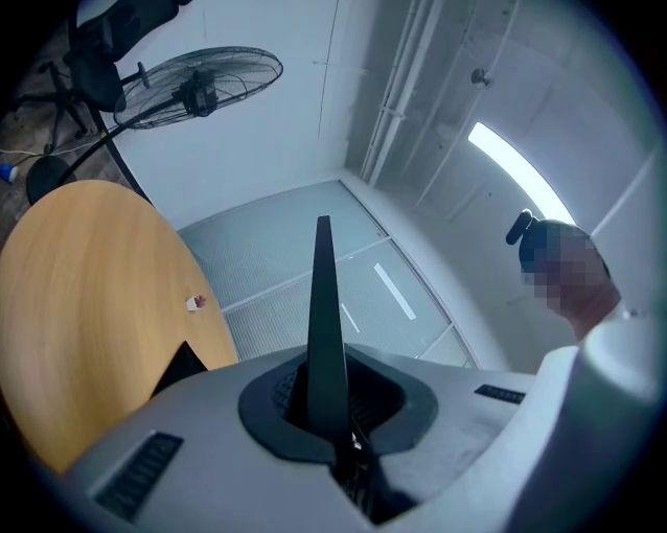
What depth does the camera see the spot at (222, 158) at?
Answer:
Roughly 116.4 centimetres from the viewpoint.
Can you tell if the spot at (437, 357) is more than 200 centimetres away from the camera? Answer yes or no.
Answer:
no
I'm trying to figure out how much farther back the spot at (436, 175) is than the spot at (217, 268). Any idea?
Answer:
Approximately 29.6 centimetres.
